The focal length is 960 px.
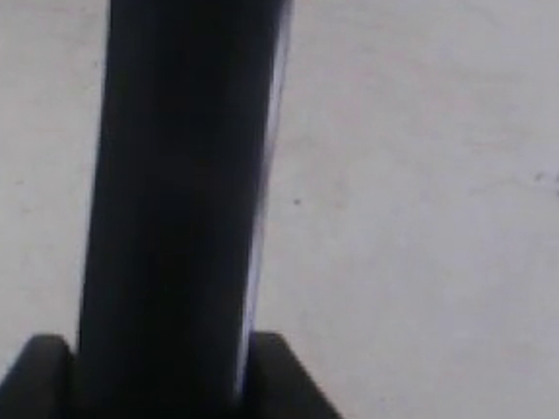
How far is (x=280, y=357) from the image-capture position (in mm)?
108

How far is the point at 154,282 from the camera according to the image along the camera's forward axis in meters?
0.092

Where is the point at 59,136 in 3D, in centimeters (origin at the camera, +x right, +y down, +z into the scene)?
(-3.8, -1.3, 16.4)

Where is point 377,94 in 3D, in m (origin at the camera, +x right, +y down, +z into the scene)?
(0.016, -0.019, 0.163)

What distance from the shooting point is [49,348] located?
10.6 cm

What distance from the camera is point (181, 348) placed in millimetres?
95

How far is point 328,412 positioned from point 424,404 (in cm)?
7.9

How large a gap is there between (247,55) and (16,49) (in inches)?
3.37

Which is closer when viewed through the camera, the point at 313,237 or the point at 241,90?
the point at 241,90

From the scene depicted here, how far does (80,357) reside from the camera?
0.311 ft

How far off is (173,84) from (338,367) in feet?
0.308

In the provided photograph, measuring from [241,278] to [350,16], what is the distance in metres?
0.078

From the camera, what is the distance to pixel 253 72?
0.292 ft

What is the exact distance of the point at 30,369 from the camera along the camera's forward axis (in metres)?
0.101

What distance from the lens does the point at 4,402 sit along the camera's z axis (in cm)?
9.4

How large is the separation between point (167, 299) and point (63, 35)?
8.3 cm

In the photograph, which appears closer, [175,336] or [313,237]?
[175,336]

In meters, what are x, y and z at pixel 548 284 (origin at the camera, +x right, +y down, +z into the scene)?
(0.044, 0.012, 0.168)

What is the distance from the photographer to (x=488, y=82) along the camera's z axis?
0.162m

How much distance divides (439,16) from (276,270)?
0.050 metres

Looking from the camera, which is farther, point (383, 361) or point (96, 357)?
point (383, 361)
